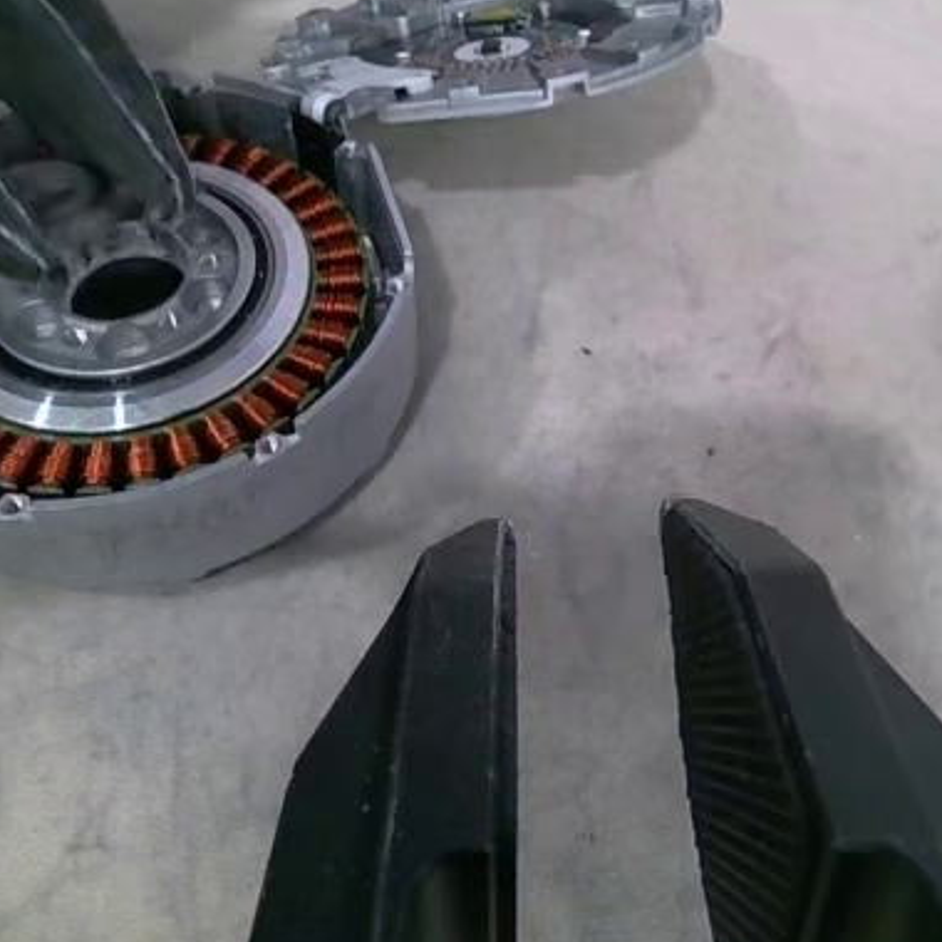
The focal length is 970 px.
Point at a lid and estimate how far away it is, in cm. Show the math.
Pixel: (504, 40)
Edge pixels: (265, 65), (720, 12)
Apparent size = √((720 − 265)² + (65 − 12)²) = 458 px
Real size ≈ 8.6 cm
Distance = focal length × real size ÷ apparent size = 970 × 8.6 ÷ 458 = 18.2 cm
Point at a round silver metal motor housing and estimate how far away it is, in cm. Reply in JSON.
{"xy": [147, 536], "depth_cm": 13.0}
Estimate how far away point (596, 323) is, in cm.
17.9
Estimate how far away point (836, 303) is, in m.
0.184
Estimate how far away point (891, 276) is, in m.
0.188
